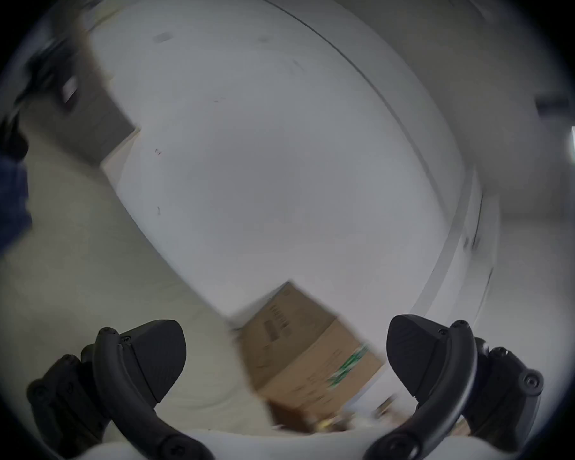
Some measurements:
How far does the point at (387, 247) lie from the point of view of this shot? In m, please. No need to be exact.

Its depth is about 1.50 m.

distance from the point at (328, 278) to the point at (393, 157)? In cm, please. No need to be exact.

The distance is about 138 cm.

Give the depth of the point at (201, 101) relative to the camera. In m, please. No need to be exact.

It's 1.01 m away.

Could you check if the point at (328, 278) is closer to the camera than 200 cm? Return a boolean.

True

